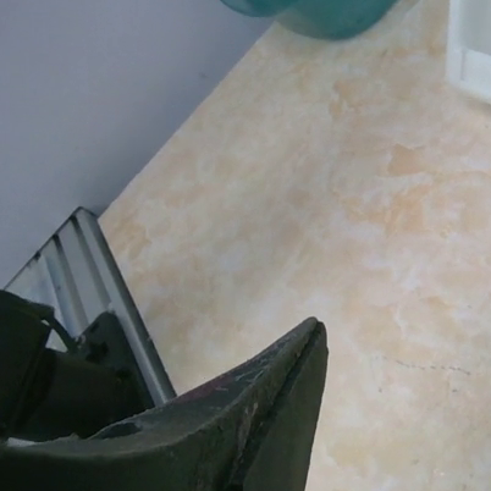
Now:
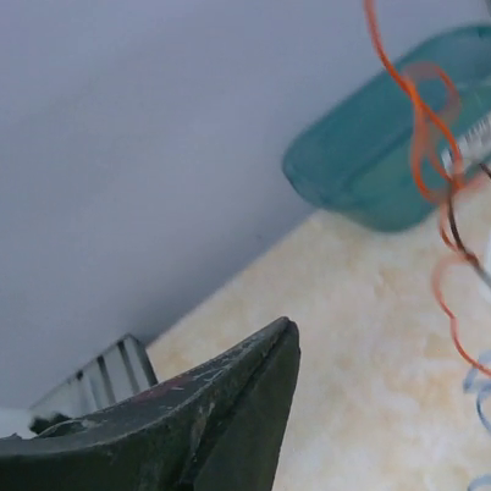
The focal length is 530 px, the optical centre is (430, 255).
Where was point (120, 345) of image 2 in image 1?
[73, 219]
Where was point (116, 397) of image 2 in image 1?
[75, 280]
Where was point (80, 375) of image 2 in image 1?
[37, 256]
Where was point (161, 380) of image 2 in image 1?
[115, 250]
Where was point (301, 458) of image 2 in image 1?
[257, 310]
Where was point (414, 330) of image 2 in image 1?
[376, 145]
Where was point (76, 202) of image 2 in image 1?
out of view
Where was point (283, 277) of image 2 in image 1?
[230, 116]
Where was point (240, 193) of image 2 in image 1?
[164, 22]
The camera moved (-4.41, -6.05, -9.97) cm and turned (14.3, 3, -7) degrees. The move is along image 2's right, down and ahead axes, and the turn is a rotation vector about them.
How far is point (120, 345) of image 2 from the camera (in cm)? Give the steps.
In image 1: (73, 219)
Lens distortion: too large to triangulate
Estimated depth ~ 68.4 cm
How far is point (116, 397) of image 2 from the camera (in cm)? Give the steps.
In image 1: (75, 280)
Lens distortion: small
Without the rotation = (75, 280) rotated by (-14.3, -3, 7) degrees = (11, 371)
Disparity in x = 11 - 116 = -105 px
Pixels from centre = 11 - 430 = -419 px
Depth = (focal length * move right - pixels from centre * move ahead) / disparity = (530 * (-4.41) - (-419) * (-9.97)) / (-105) = (-2337.3 - 4177.43) / (-105) = -6514.73 / (-105) = 62.0 cm
